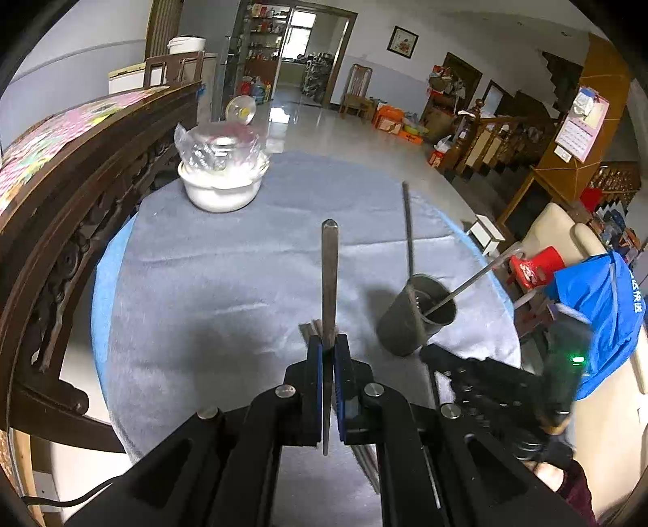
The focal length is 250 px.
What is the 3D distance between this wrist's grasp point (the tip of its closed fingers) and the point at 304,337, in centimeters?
21.3

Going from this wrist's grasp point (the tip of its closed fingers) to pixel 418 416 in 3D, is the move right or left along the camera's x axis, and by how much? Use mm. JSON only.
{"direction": "right", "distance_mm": 33}

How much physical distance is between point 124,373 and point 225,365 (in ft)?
0.472

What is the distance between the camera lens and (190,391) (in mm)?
247

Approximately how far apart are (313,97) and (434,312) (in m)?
4.880

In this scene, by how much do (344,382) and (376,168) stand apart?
2.576 metres

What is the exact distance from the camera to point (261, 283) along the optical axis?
37.4 centimetres

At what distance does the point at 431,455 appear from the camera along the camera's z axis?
63mm

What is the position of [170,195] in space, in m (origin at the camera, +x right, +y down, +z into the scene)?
(-0.334, -0.185, 0.450)

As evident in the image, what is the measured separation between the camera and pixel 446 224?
651 millimetres

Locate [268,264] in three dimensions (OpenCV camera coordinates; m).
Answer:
(-0.089, -0.024, 0.402)

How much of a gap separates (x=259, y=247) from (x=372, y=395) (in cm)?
37.5

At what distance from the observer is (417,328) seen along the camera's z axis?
0.293 metres

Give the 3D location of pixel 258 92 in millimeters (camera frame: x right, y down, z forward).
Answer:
(-999, -2884, 2958)

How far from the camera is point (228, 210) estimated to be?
44.8 centimetres

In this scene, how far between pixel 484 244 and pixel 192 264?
2.134 meters

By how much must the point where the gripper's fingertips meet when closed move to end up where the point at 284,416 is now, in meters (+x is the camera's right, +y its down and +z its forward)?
(-0.013, 0.012, -0.055)

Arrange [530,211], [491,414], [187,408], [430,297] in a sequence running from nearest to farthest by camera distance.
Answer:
[491,414] < [187,408] < [430,297] < [530,211]

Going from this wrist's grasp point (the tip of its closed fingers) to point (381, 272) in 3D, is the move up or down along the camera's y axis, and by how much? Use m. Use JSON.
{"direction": "up", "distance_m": 0.048}

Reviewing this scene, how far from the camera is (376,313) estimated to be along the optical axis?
39.3 cm

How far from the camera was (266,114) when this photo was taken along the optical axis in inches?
111.03

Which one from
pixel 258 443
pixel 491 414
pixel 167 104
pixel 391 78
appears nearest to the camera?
pixel 258 443

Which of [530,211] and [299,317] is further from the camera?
[530,211]

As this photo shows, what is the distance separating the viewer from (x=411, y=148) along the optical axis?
10.647ft

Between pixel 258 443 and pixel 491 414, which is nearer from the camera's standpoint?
pixel 258 443

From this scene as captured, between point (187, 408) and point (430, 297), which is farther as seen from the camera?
point (430, 297)

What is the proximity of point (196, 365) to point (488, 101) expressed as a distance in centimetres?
634.4
